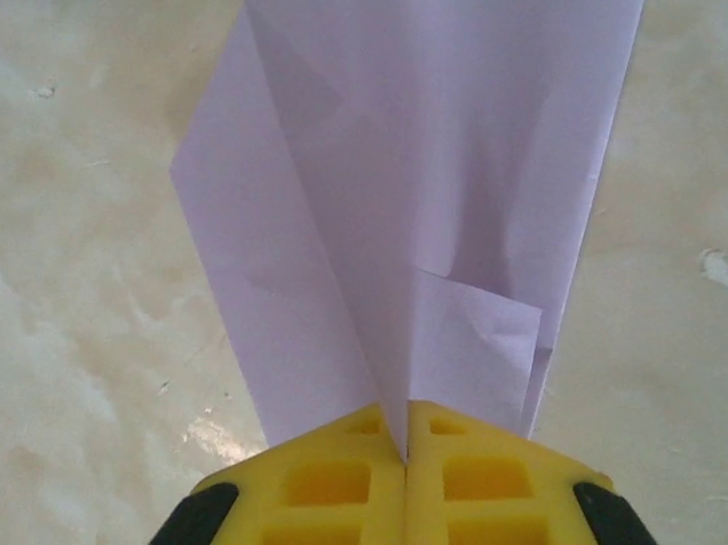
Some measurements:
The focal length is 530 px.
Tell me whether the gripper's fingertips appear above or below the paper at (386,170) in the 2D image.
below
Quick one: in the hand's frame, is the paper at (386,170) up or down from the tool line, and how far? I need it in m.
0.032 up
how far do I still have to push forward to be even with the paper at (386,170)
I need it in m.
0.047
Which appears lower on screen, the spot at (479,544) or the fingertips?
the spot at (479,544)
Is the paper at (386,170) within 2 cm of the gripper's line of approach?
no
